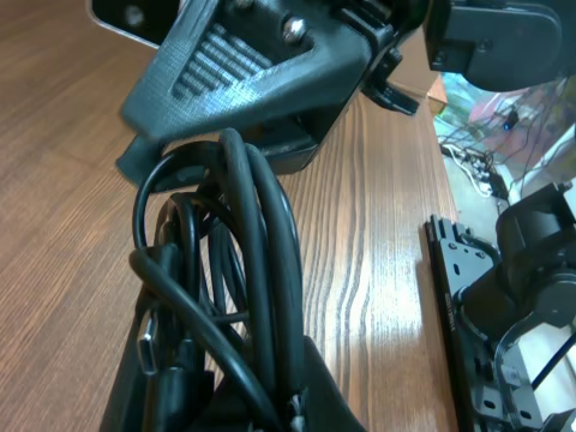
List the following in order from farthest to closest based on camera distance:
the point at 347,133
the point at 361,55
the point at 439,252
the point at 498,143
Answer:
the point at 498,143 > the point at 347,133 > the point at 439,252 > the point at 361,55

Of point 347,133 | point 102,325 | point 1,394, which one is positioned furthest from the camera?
point 347,133

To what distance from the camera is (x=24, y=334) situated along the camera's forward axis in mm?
278

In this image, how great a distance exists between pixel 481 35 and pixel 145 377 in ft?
0.625

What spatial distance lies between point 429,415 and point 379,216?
235 millimetres

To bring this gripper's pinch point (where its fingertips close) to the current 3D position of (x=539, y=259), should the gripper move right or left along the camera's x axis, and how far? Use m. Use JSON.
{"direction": "right", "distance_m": 0.192}

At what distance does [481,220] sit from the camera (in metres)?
2.102

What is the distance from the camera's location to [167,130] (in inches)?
4.15

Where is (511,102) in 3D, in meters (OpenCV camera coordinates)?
(1.311, -0.665, 2.280)

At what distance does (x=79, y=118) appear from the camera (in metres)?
0.445

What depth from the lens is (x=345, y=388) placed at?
1.075ft

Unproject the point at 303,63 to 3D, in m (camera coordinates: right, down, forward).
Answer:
(0.005, -0.049, 0.123)

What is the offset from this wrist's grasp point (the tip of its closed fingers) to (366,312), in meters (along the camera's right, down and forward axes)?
(0.080, 0.062, 0.293)

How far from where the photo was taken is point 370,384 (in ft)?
1.105

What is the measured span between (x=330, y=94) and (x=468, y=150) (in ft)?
8.898

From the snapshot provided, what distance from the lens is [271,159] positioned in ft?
0.511

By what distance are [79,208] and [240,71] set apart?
30.7 centimetres

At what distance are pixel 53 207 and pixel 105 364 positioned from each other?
16.2 cm

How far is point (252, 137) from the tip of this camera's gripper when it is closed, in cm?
8.8

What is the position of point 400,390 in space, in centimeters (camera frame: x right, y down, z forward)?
(9.9, 15.4, 34.2)

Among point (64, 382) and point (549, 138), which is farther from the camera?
point (549, 138)

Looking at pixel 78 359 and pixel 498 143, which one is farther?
pixel 498 143

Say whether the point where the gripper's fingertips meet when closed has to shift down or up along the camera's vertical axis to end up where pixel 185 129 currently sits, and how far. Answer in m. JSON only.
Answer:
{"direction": "up", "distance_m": 0.058}

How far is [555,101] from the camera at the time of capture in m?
2.106

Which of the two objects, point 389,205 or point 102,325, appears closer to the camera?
point 102,325

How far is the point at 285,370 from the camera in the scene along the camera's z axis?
0.077 metres

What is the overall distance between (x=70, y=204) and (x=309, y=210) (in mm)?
251
